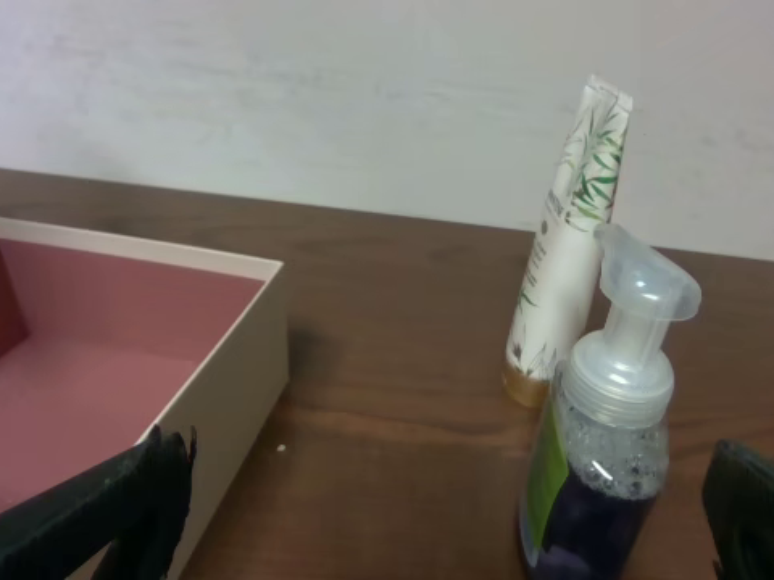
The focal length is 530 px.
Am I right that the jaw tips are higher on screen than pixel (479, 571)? yes
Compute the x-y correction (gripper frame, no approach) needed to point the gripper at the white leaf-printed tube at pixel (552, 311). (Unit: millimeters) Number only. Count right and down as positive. [64, 75]
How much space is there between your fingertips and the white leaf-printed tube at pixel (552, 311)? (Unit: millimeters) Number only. 234
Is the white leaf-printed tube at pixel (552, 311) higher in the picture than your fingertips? yes
